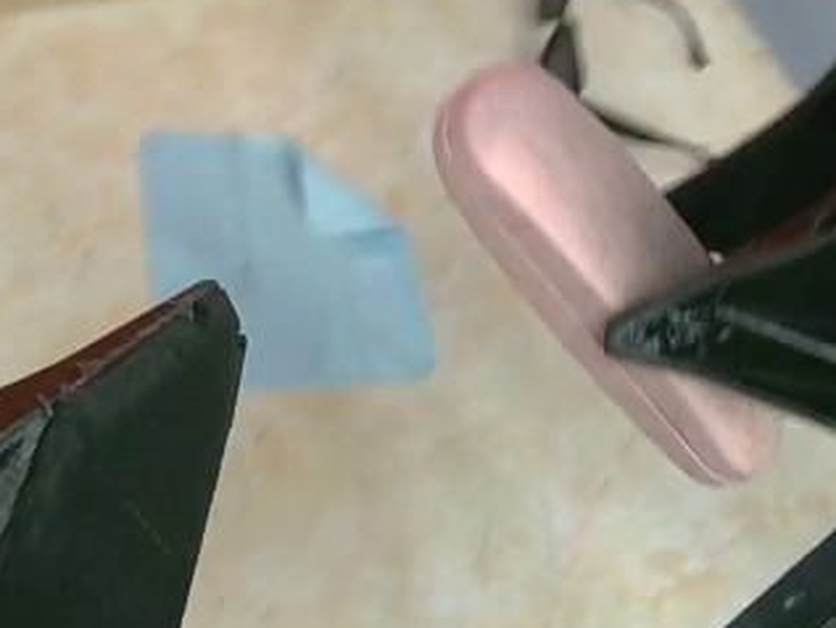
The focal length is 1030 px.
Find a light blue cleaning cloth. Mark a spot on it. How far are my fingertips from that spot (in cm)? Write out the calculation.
Where the fingertips would meet: at (539, 309), depth ≈ 14.9 cm
Light blue cleaning cloth: at (317, 273), depth ≈ 51.1 cm
Forward = object depth − fingertip depth = 51.1 − 14.9 = 36.2 cm
Right of the fingertips ≈ -10.7 cm
Down from the fingertips ≈ 2.9 cm
Distance = √(forward² + right² + down²) = √(36.2² + (-10.7)² + 2.9²) = 37.9 cm
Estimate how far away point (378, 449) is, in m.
0.48
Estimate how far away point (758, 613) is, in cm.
55.7
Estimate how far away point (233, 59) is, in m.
0.55
